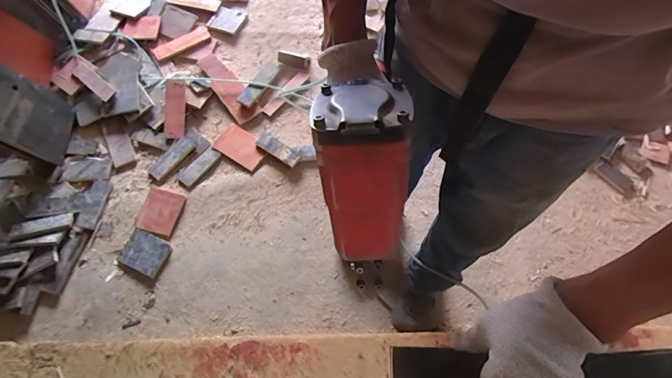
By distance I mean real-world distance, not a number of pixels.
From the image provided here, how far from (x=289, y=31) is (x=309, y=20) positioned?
134 mm

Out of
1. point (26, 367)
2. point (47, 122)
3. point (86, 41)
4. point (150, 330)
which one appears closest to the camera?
point (26, 367)

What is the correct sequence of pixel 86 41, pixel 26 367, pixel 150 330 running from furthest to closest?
pixel 86 41 → pixel 150 330 → pixel 26 367

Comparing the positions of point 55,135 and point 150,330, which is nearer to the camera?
point 150,330

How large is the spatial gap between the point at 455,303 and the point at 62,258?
131.1 cm

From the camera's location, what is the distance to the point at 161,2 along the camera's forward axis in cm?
189.0

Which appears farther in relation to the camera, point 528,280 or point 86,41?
point 86,41

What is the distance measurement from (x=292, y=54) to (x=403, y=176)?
1.56m

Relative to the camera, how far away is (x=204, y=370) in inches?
21.75

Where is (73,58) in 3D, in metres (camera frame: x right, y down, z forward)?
(-1.101, -0.546, 1.580)

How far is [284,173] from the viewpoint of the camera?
1.41 m

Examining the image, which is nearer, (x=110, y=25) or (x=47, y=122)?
(x=47, y=122)

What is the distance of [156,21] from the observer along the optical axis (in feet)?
5.90

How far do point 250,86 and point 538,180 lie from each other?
4.299ft

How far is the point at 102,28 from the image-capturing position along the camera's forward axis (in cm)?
166.2

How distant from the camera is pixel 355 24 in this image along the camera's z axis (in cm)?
38.2

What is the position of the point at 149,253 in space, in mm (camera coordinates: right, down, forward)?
(-633, 217, 1280)

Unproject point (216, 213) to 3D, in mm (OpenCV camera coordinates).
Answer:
(-431, 88, 1363)

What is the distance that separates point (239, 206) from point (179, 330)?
0.45 metres

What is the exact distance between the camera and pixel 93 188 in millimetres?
1351

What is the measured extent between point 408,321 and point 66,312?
1.08 metres

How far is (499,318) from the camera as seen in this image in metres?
0.36

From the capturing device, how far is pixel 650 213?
1.37 metres
